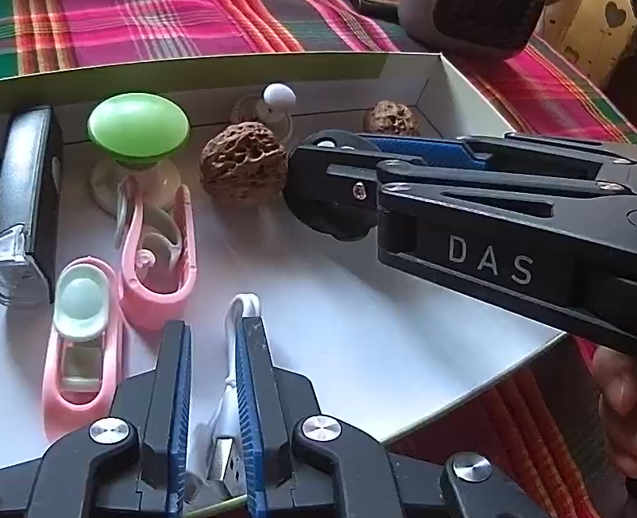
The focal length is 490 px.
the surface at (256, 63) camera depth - 0.185 meters.
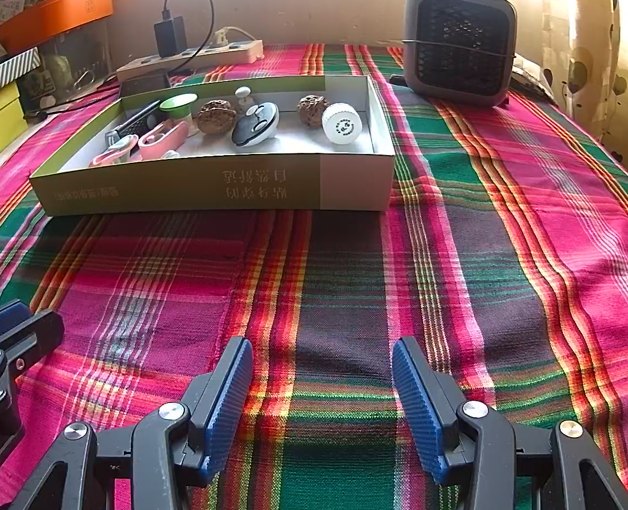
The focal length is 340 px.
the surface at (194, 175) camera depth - 0.170 meters.
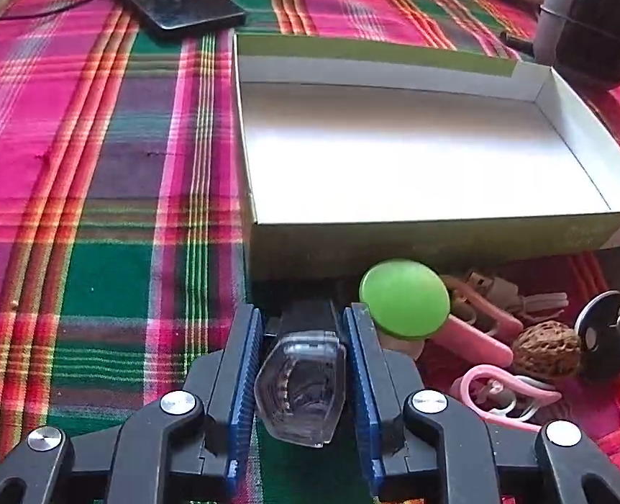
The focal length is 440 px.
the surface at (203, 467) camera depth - 0.070 meters.
